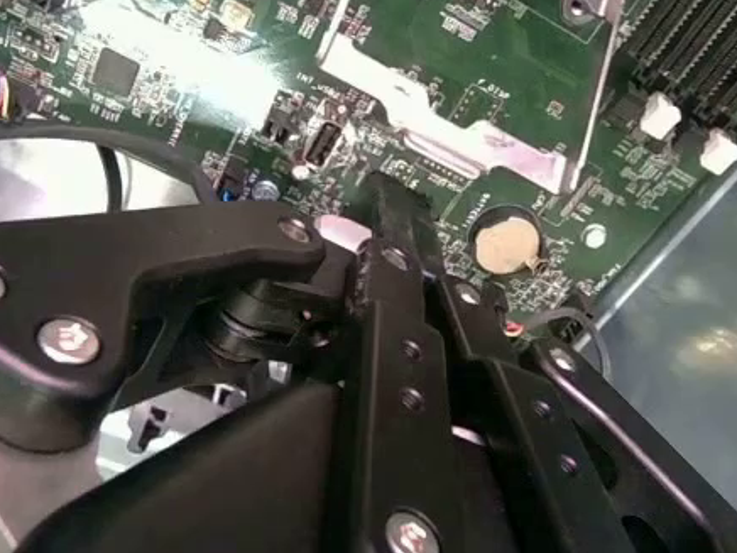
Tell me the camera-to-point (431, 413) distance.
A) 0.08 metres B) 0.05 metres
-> A
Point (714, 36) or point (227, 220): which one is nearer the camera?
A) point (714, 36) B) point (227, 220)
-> B
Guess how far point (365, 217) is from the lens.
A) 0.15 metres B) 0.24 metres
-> A
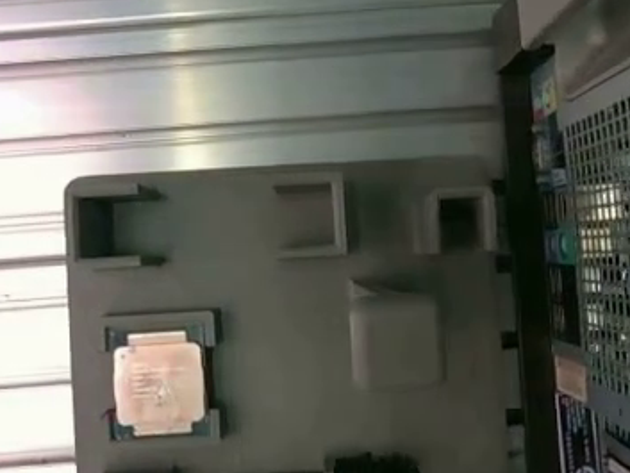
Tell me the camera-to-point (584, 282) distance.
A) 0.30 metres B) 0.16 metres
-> A
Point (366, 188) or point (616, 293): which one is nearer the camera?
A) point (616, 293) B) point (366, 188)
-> A
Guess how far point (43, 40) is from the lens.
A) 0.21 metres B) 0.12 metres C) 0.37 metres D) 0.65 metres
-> C
